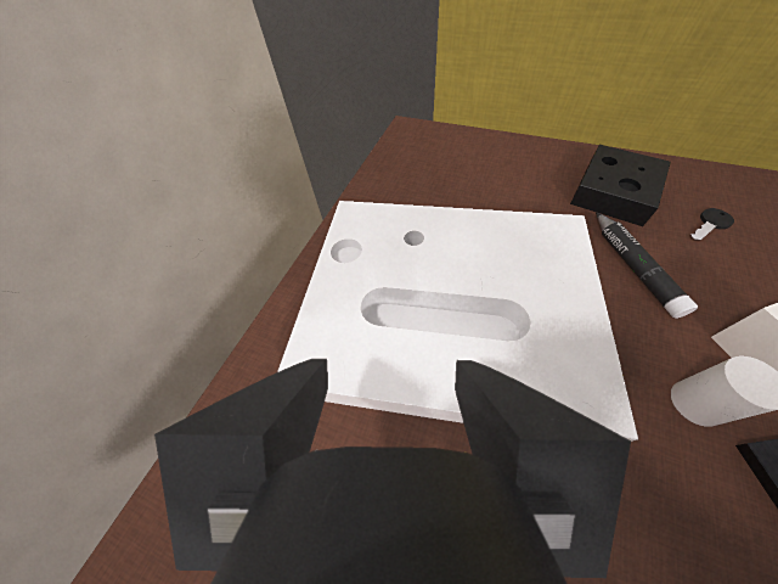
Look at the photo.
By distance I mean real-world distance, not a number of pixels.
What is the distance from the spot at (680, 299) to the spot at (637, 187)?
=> 121 mm
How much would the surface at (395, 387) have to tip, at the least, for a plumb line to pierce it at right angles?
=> 0 degrees
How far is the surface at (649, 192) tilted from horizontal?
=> 0 degrees
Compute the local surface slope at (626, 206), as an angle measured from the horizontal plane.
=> 89 degrees
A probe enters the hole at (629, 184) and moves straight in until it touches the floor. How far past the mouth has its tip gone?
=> 4 mm
